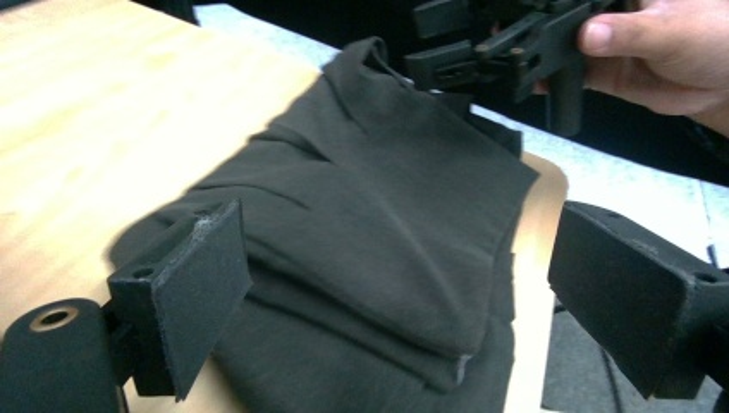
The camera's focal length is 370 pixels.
I want the one farther from the camera, the surface at (544,262) or the surface at (202,188).
=> The surface at (544,262).
Guess how far the surface at (214,233) is from the lens.
=> 3.2in.
How far does the camera sit from the cloth located at (379,214)?
=> 9.5in.
